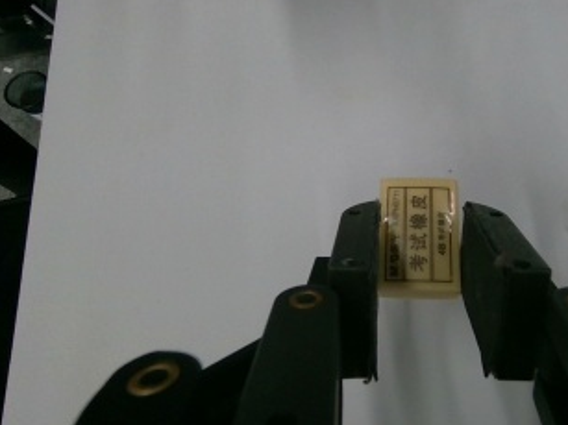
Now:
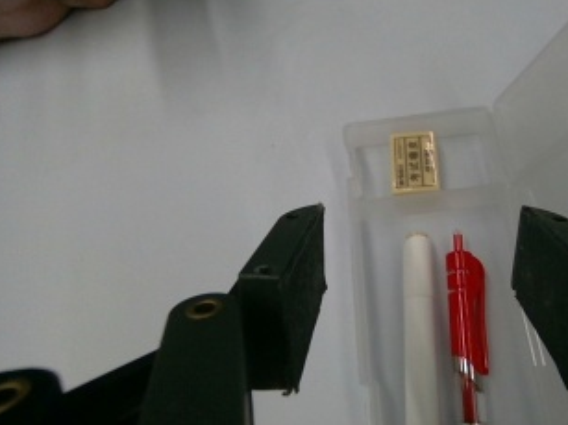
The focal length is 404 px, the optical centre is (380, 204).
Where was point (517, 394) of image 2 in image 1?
out of view
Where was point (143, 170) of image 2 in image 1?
[257, 168]
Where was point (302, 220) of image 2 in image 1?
on the gripper
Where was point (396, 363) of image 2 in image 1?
out of view
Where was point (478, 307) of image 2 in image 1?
out of view
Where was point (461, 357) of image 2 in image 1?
out of view
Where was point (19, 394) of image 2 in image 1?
on the gripper
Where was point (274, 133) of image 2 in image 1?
[448, 155]
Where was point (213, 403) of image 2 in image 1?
on the gripper
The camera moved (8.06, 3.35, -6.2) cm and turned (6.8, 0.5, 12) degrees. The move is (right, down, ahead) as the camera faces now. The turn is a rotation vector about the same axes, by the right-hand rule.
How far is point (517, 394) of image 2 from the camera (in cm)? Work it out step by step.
Same point in image 1: out of view, so can't triangulate
Estimated depth ≈ 15.9 cm
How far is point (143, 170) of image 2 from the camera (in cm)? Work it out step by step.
Same point in image 1: (257, 168)
Lens distortion: small
With the camera's turn undone = (257, 168) rotated by (-6.8, -0.5, -12) degrees = (253, 242)
Shift in x = 253 - 143 = 110 px
Pixels from centre = 253 - 380 = -127 px
Depth = (focal length · move right - pixels from centre · move ahead) / shift = (404 · 8.06 - (-127) · (-6.2)) / 110 = (3256.24 - 787.4) / 110 = 2468.84 / 110 = 22.4 cm
